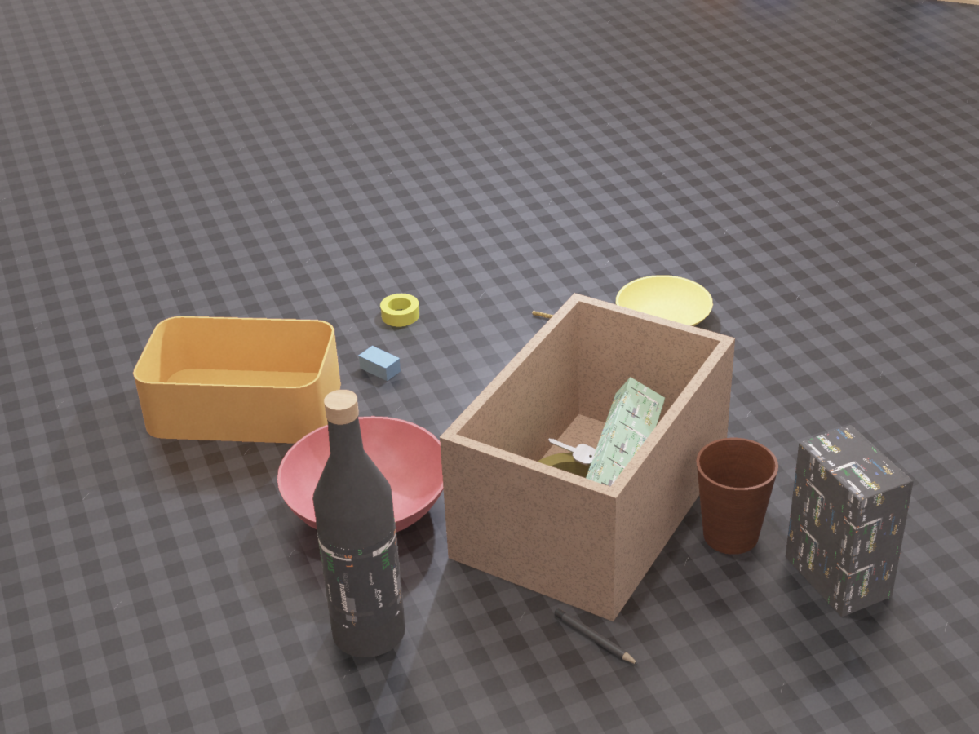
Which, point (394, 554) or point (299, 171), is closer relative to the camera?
point (394, 554)

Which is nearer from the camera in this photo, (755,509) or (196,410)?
(755,509)

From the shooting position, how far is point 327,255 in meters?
2.071

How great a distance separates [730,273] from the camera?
1.994 m

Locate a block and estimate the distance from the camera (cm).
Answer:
(379, 363), 181.5 cm

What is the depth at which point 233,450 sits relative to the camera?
1717mm

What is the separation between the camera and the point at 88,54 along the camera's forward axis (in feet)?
8.810

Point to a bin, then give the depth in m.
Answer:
(236, 364), 1.838 m

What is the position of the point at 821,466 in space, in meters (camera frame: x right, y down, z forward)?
(0.331, 0.099, 1.414)

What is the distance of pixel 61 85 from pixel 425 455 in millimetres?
1317

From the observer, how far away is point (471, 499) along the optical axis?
1.481 m

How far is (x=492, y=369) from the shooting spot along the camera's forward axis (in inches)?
72.13

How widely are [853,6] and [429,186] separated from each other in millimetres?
1034

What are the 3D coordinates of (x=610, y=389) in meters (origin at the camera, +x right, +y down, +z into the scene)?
(0.144, 0.027, 1.696)

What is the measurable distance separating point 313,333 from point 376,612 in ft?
1.622

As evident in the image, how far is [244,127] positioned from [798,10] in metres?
1.096

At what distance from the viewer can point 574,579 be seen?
1.465 metres

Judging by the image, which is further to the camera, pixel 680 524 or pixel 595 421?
pixel 595 421

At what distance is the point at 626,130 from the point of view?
2354mm
